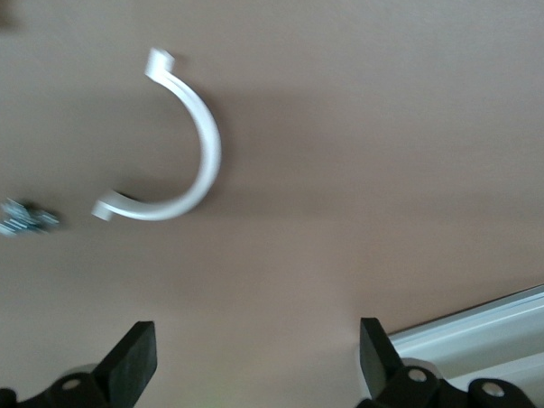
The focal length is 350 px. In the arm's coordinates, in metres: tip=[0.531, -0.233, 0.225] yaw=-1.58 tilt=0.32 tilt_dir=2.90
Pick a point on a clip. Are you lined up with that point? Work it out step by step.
Clip: pixel (211, 151)
Going straight down, the gripper lands at: (287, 170)
Gap right in the picture ≈ -0.075 m
Gap up in the picture ≈ 0.026 m
Picture right, in the arm's axes = (cos(yaw), sin(yaw)) = (cos(-1.58), sin(-1.58)) = (-0.009, -1.000)
Picture up, in the arm's axes = (-sin(yaw), cos(yaw)) = (1.000, -0.009)
Move = gap right × picture right + gap up × picture up = -0.075 × (-0.009, -1.000) + 0.026 × (1.000, -0.009) = (0.027, 0.075) m
Goal = tip + move = (0.531, -0.233) + (0.027, 0.075) = (0.558, -0.158) m
Length of the move = √(0.027² + 0.075²) = 0.080 m
Lined up (within 0.02 m)? 0.080 ≥ 0.02, so no
